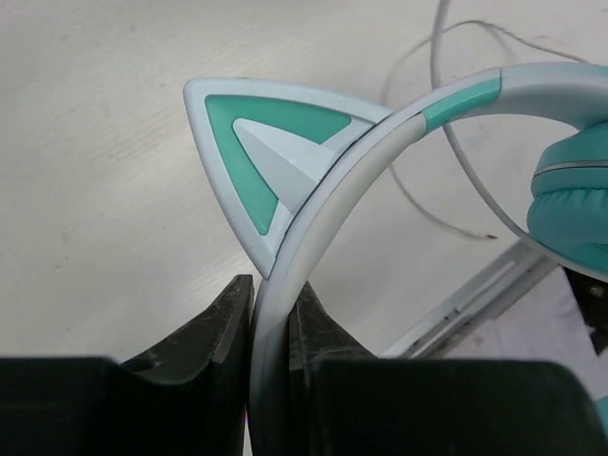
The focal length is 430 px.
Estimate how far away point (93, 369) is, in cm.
3.7
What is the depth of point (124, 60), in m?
0.271
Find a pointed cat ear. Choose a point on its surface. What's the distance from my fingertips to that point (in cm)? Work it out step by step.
Where the fingertips would meet: pixel (272, 288), depth ≈ 14.9 cm
Pointed cat ear: pixel (268, 138), depth ≈ 10.8 cm
Forward = object depth - fingertip depth = 10.8 - 14.9 = -4.1 cm
Right of the fingertips ≈ 0.0 cm
Down from the fingertips ≈ -4.2 cm
Straight-line distance = √(forward² + right² + down²) = √((-4.1)² + 0.0² + (-4.2)²) = 5.9 cm
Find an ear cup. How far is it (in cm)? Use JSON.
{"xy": [589, 212], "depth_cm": 11.9}
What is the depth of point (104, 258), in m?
0.275
